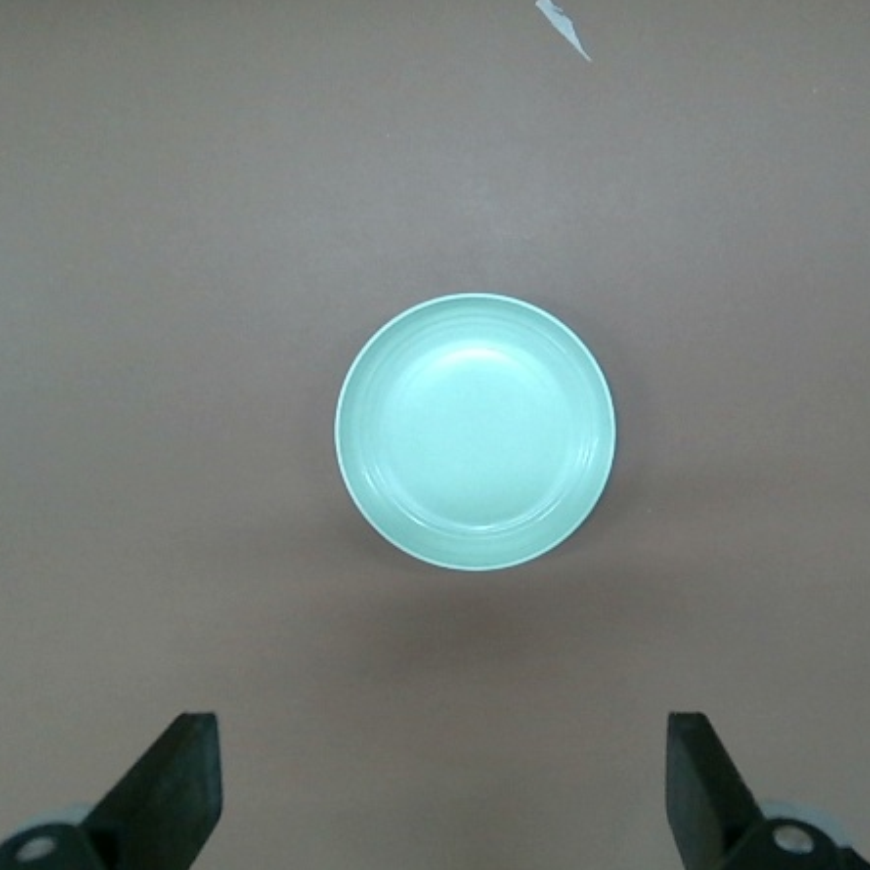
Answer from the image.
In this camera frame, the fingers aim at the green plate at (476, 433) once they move up.
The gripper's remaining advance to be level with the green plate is thirty-nine centimetres.
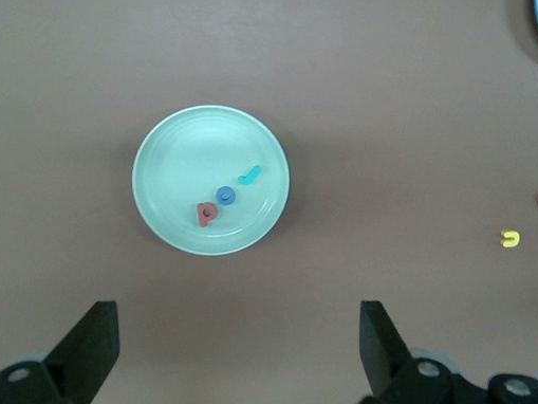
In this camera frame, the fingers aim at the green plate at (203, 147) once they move up.
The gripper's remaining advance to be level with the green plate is thirty-seven centimetres.
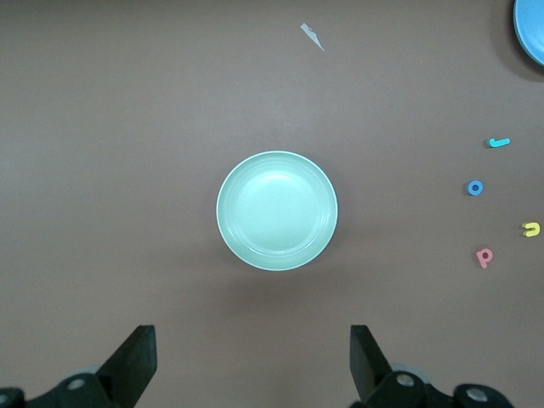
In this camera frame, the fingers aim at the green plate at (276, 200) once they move up.
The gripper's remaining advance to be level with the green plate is thirty-nine centimetres.
